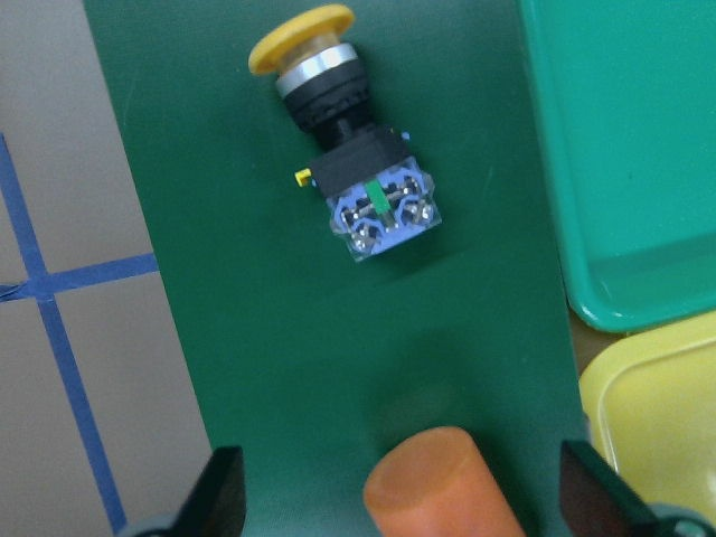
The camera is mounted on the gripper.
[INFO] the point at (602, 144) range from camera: 25.8 centimetres
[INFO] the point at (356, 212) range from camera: 17.1 centimetres
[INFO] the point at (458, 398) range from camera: 20.8 centimetres
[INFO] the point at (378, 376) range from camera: 20.7 centimetres
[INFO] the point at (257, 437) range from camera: 21.0 centimetres
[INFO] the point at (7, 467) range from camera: 28.8 centimetres
